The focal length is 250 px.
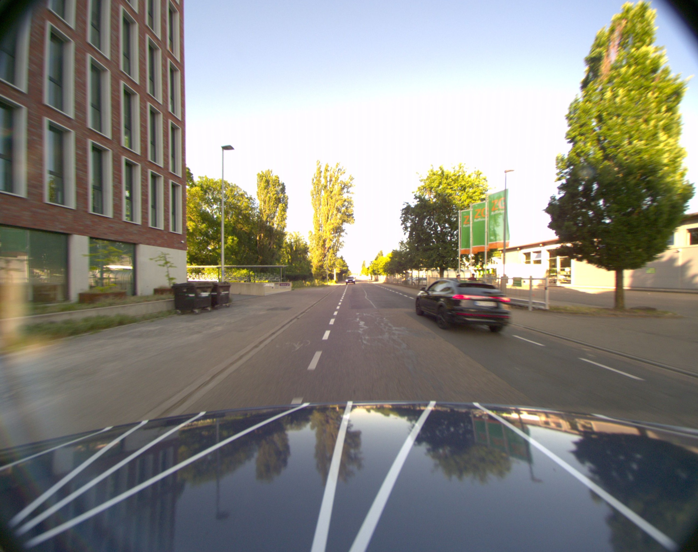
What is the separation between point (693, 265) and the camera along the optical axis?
20859 millimetres

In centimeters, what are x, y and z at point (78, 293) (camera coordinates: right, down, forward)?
(-1049, 55, 946)

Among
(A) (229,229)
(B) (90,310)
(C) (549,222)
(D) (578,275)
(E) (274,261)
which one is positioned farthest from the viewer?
(E) (274,261)

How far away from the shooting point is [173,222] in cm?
1457

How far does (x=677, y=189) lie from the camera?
966cm

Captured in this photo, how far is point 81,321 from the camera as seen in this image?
6.98 m

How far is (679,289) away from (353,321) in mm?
30816

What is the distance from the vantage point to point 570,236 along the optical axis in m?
12.2

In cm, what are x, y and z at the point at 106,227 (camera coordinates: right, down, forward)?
(-1043, -217, 1047)

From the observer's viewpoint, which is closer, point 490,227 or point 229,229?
point 490,227

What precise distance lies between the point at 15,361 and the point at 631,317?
19137mm

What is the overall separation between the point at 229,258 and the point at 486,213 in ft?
133

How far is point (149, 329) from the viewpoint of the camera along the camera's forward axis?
7912mm

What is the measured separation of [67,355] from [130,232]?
8395 millimetres

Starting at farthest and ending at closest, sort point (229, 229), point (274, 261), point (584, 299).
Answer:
1. point (274, 261)
2. point (229, 229)
3. point (584, 299)

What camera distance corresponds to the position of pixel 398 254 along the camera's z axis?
45734 mm

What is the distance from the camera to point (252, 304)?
1505cm

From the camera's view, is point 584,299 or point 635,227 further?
point 584,299

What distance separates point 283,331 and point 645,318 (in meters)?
14.2

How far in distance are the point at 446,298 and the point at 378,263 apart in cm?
6098

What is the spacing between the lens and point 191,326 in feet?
27.4

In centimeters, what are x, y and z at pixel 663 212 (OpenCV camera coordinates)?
(1224, -259, 956)

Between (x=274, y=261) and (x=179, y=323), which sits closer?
(x=179, y=323)
